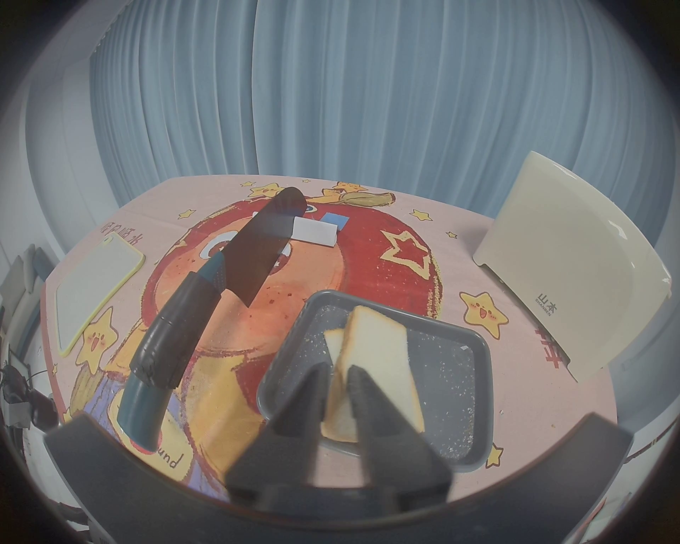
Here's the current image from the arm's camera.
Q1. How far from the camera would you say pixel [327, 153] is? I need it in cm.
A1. Around 80.1cm.

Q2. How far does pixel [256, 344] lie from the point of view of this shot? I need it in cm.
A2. Pixel [256, 344] sits about 13.0cm away.

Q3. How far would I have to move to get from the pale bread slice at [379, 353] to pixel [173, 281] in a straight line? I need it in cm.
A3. roughly 22.4cm

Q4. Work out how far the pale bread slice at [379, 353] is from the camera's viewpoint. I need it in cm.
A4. About 10.3cm from the camera.

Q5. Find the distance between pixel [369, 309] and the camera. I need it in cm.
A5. Looks like 12.6cm.

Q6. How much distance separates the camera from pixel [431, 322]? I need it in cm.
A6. Maybe 13.8cm.

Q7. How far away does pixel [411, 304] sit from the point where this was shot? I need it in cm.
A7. Close to 16.6cm.

